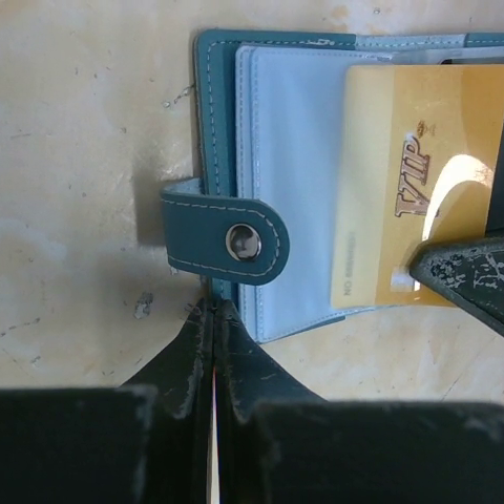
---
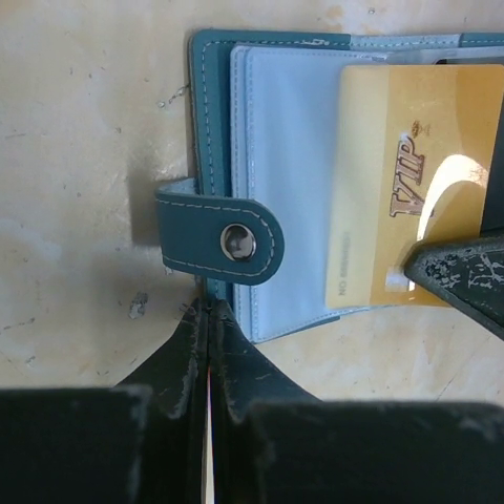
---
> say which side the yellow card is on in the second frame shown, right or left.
right
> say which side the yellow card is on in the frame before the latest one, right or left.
right
